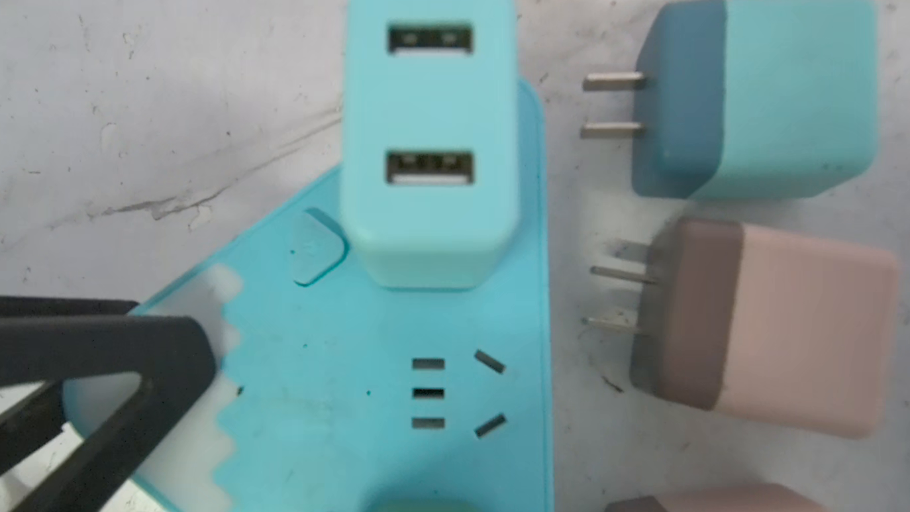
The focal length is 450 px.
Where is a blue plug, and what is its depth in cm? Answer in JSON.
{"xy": [759, 97], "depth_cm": 10.2}
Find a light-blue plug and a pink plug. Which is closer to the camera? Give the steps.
Light-blue plug: pixel (431, 131), depth: about 6.6 cm
Pink plug: pixel (772, 323), depth: about 9.7 cm
Compare the depths: 6.6 < 9.7
Closer: light-blue plug
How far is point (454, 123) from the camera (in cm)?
6.6
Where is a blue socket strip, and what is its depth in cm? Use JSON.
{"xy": [332, 393], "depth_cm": 10.3}
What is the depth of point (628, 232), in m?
0.13
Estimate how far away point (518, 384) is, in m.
0.10
